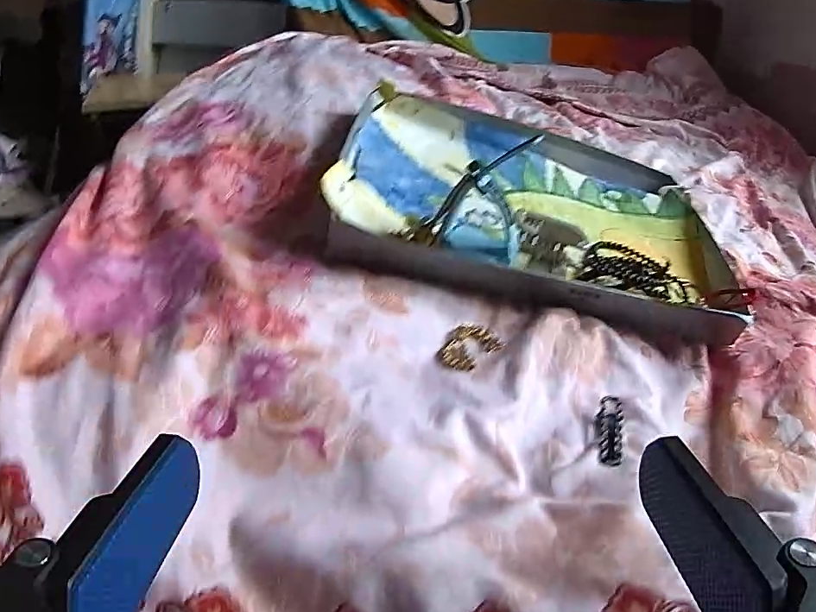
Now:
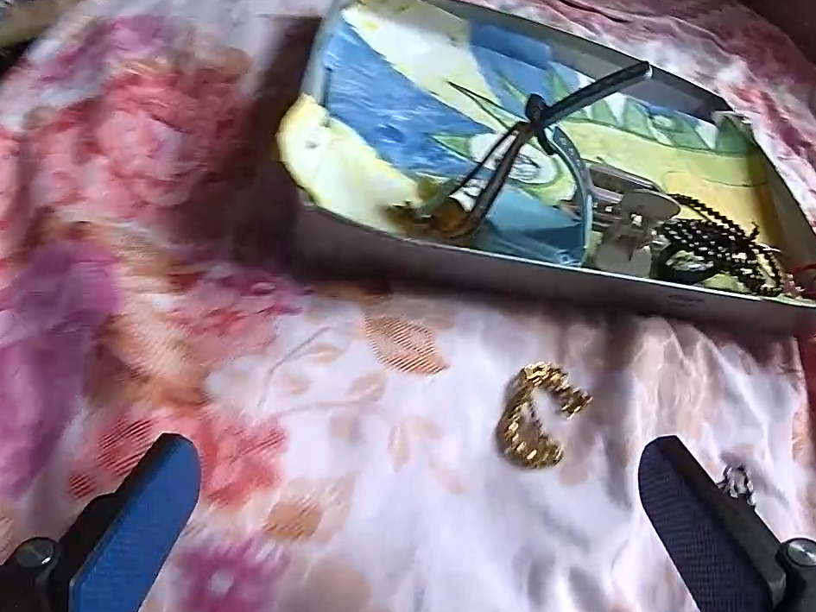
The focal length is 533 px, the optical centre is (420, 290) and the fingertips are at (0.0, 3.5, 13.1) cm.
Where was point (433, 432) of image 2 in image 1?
[395, 343]
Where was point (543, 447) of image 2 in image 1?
[464, 362]
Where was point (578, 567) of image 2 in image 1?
[470, 413]
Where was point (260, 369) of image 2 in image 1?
[298, 294]
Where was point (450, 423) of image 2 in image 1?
[406, 341]
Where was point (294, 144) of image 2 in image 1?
[331, 186]
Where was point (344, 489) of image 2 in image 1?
[337, 352]
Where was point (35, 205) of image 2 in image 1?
[162, 209]
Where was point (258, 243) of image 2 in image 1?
[305, 247]
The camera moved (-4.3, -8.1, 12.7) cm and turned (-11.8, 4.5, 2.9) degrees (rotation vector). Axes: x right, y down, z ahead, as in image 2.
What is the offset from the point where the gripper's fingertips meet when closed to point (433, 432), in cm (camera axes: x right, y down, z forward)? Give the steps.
Same point in image 1: (395, 343)
Lens distortion: small
Without the rotation = (395, 343) rotated by (11.8, -4.5, -2.9) degrees = (353, 235)
Shift in y = 235 - 432 = -197 px
Pixels from centre = 235 - 290 = -55 px
Depth = (focal length * move down - pixels from centre * move ahead) / shift = (533 * (-8.1) - (-55) * 12.7) / (-197) = (-4317.3 - (-698.5)) / (-197) = -3618.8 / (-197) = 18.4 cm
Right of the camera: about 0.5 cm
Down from the camera: about 5.1 cm
From the fingertips = (right, down, depth) - fingertips = (0.5, 5.1, 18.4) - (0.0, 3.5, 13.1) = (0.5, 1.6, 5.3) cm
Between the fingers? no
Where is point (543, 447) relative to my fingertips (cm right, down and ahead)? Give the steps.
Same point in image 1: (464, 362)
Lens distortion: small
Without the rotation = (464, 362) rotated by (11.8, -4.5, -2.9) degrees = (423, 250)
Shift in y = 250 - 447 = -197 px
Pixels from centre = 250 - 290 = -40 px
Depth = (focal length * move down - pixels from centre * move ahead) / shift = (533 * (-8.1) - (-40) * 12.7) / (-197) = (-4317.3 - (-508)) / (-197) = -3809.3 / (-197) = 19.3 cm
Right of the camera: about 4.7 cm
Down from the camera: about 6.0 cm
From the fingertips = (right, down, depth) - fingertips = (4.7, 6.0, 19.3) - (0.0, 3.5, 13.1) = (4.7, 2.5, 6.2) cm
Between the fingers? no
